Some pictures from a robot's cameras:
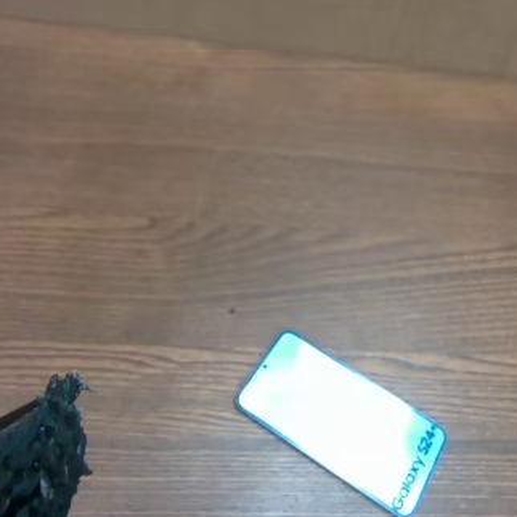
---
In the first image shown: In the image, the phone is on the right.
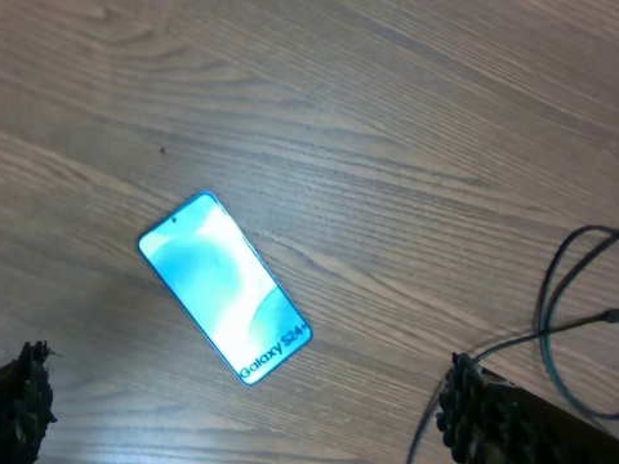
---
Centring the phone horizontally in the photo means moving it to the right.
